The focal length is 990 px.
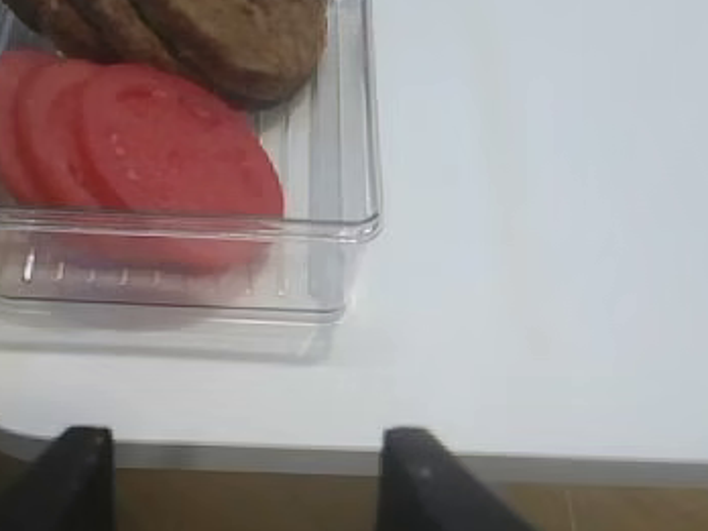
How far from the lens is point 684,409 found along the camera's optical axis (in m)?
0.332

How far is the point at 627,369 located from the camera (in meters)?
0.338

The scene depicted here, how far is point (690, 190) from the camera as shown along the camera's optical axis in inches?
15.44

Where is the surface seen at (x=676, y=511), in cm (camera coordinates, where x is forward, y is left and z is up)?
(117.7, -36.5, -28.2)

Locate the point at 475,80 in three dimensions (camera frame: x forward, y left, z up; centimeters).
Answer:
(41.9, -4.9, 7.6)

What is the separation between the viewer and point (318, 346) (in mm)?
329

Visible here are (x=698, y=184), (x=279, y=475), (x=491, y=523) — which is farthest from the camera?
(x=698, y=184)

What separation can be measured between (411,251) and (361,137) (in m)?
0.046

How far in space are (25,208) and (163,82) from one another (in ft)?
0.250

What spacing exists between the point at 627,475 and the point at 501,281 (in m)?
0.076

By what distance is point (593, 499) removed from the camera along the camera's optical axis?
1.169m

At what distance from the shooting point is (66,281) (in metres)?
0.320

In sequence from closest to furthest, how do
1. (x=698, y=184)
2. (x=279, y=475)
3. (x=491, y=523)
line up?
(x=491, y=523)
(x=279, y=475)
(x=698, y=184)

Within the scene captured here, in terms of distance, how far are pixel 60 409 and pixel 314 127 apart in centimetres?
15.3

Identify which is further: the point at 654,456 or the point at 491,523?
the point at 654,456

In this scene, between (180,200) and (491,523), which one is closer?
(491,523)

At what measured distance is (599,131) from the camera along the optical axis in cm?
40.7

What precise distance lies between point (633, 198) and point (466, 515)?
0.310 meters

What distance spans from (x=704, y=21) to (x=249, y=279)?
252mm

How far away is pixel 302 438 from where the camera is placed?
304 mm

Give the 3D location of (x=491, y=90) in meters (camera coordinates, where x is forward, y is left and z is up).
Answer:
(0.416, -0.055, 0.071)

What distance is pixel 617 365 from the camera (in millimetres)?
339
